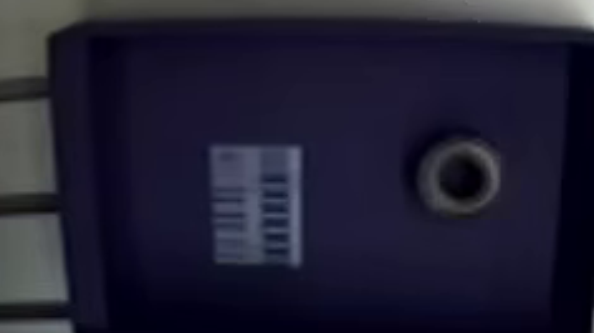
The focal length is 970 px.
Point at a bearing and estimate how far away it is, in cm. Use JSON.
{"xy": [458, 172], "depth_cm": 37.6}
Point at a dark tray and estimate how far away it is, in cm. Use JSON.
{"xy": [160, 119], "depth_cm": 36.9}
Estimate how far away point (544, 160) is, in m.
0.374
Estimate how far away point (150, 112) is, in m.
0.368
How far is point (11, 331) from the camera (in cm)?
41.6
